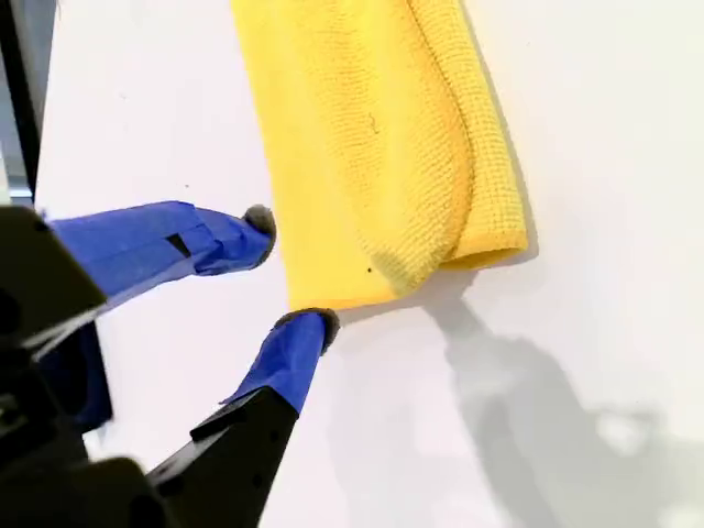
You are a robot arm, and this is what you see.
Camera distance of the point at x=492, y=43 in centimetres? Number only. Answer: 16.5
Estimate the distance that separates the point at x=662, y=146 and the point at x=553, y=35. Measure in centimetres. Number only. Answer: 4.8
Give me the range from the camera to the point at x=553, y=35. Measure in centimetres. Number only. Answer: 15.1
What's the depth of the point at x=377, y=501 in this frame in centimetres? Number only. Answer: 22.6
